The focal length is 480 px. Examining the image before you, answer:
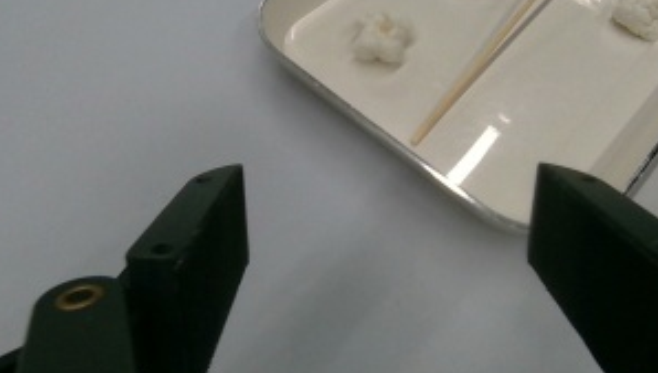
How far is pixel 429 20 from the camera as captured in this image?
8.14 inches

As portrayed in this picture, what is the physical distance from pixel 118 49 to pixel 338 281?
13.9cm

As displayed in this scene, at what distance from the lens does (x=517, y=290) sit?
15.0 cm

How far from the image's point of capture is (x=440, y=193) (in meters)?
0.167

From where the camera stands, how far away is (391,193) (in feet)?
0.551

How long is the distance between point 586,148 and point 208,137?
140 millimetres

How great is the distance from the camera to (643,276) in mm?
68

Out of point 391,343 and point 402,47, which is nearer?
point 391,343

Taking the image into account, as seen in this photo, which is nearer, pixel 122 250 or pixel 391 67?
pixel 122 250

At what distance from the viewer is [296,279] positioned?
0.154 m

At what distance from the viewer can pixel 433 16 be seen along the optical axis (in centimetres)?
20.8

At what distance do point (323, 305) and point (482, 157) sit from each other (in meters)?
0.077

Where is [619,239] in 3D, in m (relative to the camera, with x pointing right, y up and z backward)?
(0.045, -0.008, -0.073)

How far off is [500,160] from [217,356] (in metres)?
0.115

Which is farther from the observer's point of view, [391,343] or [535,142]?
[535,142]

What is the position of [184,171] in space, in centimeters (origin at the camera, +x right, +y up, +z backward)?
(-5.2, 0.6, -17.4)

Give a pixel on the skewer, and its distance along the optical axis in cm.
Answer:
[504,27], 20.2 cm

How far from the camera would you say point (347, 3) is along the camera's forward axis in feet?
0.699
